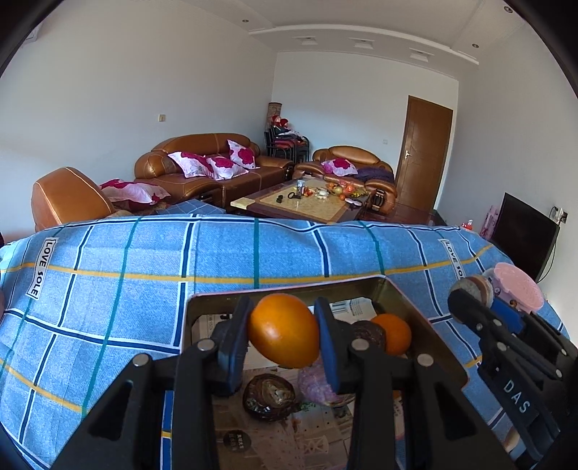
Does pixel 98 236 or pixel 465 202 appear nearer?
pixel 98 236

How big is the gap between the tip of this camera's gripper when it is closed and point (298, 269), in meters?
0.116

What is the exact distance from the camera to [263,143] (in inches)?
155.39

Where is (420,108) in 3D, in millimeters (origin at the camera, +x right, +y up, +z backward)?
(2512, 2527, -2834)

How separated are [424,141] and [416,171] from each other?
2.013 ft

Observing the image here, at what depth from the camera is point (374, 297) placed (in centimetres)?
23.6

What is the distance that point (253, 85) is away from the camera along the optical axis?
3146 millimetres

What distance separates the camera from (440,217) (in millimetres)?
3299

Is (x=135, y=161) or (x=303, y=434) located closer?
(x=303, y=434)

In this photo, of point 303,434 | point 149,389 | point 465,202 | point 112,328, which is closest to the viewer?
point 149,389

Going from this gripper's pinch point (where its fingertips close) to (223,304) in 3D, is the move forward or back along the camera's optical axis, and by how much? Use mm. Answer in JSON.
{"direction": "forward", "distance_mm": 55}

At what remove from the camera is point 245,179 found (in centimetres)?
232.3

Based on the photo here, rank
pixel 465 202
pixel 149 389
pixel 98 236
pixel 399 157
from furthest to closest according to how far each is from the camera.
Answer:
1. pixel 399 157
2. pixel 465 202
3. pixel 98 236
4. pixel 149 389

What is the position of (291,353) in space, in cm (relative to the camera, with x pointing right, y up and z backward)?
(0.4, -4.8, -9.3)

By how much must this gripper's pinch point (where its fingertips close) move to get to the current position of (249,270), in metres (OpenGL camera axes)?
(-0.035, 0.010, -0.105)

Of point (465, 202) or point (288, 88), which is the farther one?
point (288, 88)

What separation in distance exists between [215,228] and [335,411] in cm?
22.6

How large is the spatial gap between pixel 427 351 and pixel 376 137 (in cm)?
418.9

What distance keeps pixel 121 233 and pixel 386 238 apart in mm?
352

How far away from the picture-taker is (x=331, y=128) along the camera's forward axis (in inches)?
143.54

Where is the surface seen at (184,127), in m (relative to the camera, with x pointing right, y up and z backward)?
(-1.244, 1.531, -2.317)

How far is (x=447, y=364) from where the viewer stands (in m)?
0.127

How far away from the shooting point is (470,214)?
2.324m

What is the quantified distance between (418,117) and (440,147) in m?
0.681

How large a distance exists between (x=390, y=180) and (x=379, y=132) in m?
1.156

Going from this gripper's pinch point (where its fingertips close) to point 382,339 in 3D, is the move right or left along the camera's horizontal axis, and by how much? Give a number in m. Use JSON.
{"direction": "right", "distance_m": 0.079}

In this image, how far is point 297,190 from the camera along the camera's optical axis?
5.579 ft
